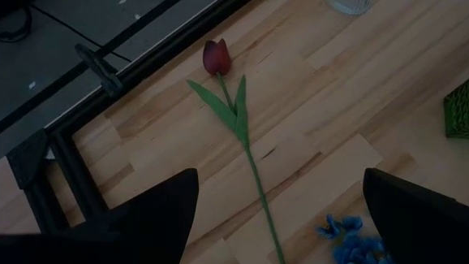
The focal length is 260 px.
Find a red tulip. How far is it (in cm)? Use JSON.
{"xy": [216, 58], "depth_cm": 34.4}
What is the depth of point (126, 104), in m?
0.376
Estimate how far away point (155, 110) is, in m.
0.367
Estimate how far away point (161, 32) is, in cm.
146.4
